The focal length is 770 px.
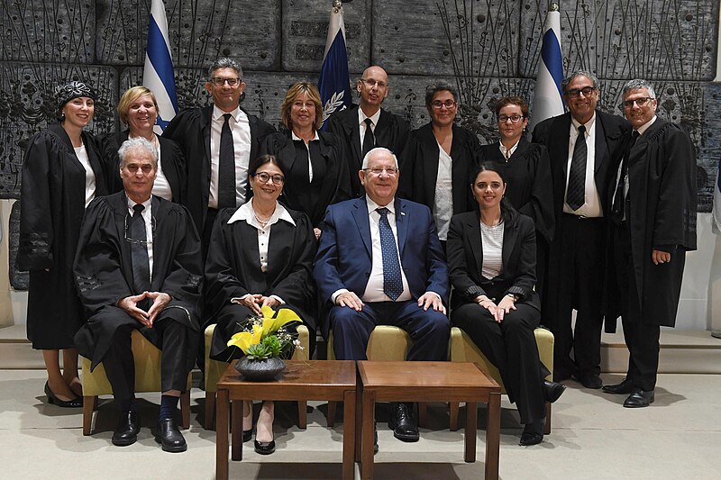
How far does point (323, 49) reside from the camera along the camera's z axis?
577 cm

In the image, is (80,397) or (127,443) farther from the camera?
(80,397)

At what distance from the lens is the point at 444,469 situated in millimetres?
3350

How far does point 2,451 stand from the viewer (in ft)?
11.4

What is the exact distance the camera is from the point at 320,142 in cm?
452

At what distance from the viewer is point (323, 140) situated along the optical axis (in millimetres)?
4531

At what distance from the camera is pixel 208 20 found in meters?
5.70

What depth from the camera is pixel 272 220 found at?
415 centimetres

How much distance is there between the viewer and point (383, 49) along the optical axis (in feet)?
19.0

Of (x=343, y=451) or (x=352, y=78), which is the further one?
(x=352, y=78)

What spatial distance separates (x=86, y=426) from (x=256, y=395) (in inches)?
50.0

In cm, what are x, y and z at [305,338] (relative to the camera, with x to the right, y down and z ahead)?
(-28, 50, 389)

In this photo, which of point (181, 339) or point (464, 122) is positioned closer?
point (181, 339)

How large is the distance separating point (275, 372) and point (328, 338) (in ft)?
3.28

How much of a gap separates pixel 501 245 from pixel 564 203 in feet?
2.77

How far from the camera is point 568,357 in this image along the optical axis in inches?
197

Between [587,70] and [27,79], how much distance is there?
4.18m

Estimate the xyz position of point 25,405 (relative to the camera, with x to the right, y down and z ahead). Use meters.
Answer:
(-1.85, 0.92, 4.25)

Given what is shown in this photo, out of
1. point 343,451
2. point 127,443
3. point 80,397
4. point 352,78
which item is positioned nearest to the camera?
point 343,451

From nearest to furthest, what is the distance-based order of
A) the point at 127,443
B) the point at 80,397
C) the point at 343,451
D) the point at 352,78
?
1. the point at 343,451
2. the point at 127,443
3. the point at 80,397
4. the point at 352,78

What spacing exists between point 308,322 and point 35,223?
1.53 m

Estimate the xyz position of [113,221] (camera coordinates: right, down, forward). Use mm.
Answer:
(-1277, -98, 3963)

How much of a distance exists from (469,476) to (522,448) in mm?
491
